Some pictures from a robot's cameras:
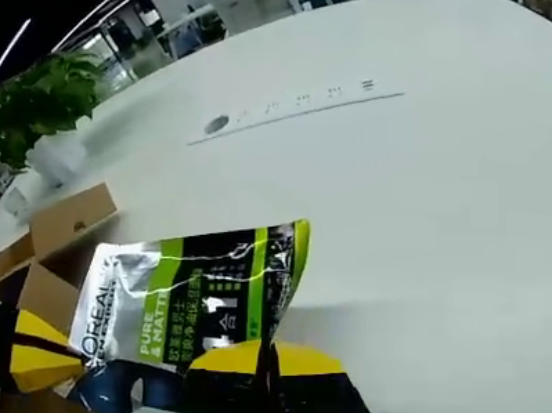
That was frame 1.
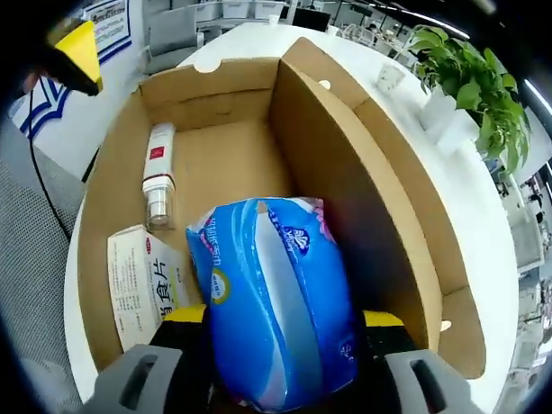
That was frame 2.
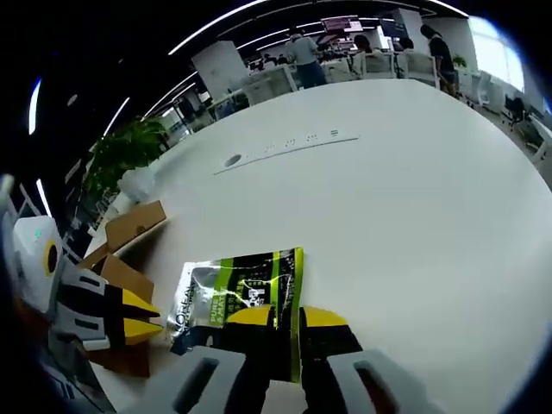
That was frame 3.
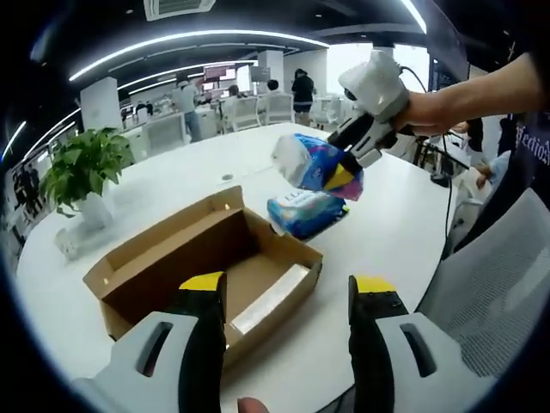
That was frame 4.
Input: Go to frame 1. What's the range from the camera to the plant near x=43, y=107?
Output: About 44.3 centimetres from the camera.
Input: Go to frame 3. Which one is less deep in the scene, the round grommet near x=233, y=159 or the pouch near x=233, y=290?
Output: The pouch is nearer the lens.
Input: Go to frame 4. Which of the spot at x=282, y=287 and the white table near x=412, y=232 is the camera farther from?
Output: That would be the white table near x=412, y=232.
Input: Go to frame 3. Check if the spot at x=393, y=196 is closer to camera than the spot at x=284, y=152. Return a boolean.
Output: True
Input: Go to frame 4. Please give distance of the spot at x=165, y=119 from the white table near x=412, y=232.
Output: ~193.8 centimetres
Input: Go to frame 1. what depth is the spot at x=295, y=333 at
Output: The depth is 17.4 centimetres.
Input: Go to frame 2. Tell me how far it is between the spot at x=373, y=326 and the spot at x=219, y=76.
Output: ~23.5 centimetres
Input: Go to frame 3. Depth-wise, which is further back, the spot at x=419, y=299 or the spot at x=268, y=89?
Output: Farther: the spot at x=268, y=89
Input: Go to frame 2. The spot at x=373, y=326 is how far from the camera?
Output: It's about 7.1 centimetres away.
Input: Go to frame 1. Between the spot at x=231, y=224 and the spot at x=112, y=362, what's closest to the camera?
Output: The spot at x=112, y=362 is closer.
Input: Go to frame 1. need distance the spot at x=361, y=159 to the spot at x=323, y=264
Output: ~10.8 centimetres
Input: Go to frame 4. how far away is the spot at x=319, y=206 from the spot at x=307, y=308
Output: Roughly 19.1 centimetres in a straight line.
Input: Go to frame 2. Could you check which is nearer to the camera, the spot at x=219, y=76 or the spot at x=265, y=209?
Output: The spot at x=265, y=209 is closest.
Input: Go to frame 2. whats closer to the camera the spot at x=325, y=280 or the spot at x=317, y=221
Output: The spot at x=325, y=280 is closer.
